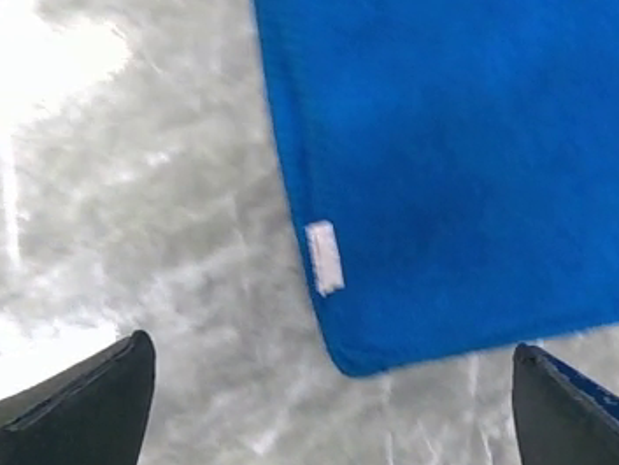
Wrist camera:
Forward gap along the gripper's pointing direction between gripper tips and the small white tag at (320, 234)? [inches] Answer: 3.5
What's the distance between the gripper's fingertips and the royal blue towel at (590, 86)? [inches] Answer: 6.7
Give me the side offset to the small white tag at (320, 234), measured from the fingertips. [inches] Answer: left by 0.4
